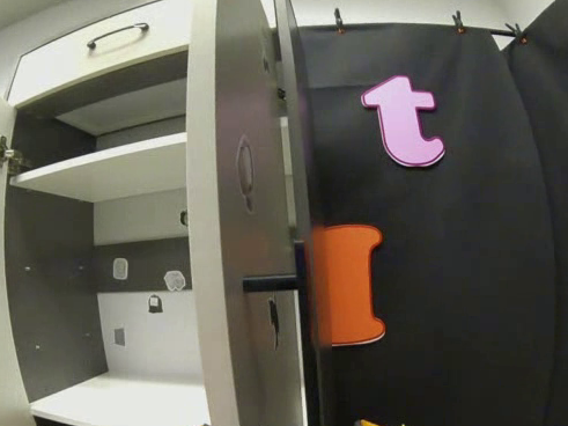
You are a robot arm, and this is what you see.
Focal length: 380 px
### How far back from the lens is the black handle near (115,37)?
About 0.514m

### Looking at this photo, what's the depth of the spot at pixel (407,112)?
About 0.871m

### the depth at the spot at pixel (177,251)?
About 0.748m

